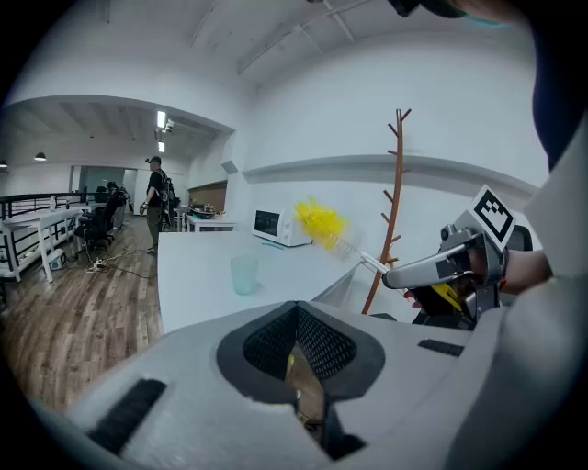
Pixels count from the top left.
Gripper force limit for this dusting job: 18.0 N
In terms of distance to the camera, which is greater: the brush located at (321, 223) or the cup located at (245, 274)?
the cup
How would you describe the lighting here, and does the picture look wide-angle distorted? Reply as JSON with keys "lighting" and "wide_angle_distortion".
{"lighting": "bright indoor", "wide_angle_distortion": true}
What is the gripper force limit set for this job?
18.0 N
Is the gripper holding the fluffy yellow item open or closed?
closed on the handle
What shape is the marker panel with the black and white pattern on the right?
It is a square, tilted so that it looks like a diamond.
